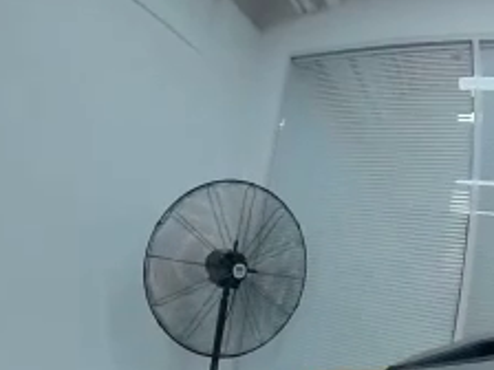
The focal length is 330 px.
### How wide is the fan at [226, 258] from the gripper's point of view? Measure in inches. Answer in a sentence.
From the image, the width of the fan at [226, 258] is estimated at 31.1in.

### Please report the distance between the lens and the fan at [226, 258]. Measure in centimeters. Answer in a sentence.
From the viewpoint of this photo, the fan at [226, 258] is 151.7cm away.

